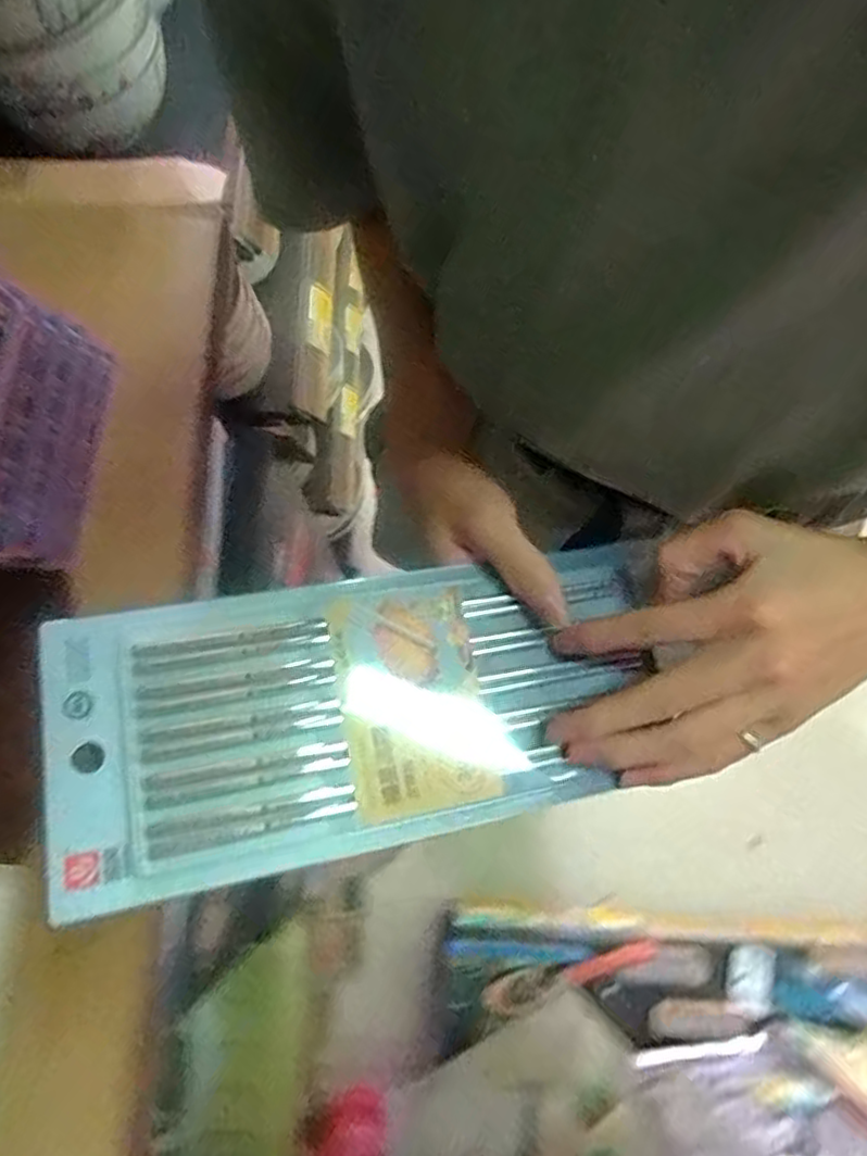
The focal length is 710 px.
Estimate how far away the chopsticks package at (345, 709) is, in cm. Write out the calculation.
Endpoints: (42, 752), (641, 670)
True size ≈ 27.2 cm
Size in pixels = √((641 − 42)² + (752 − 670)²) = 605 px
Depth = focal length × true size ÷ size in pixels = 710 × 27.2 ÷ 605 = 31.9 cm
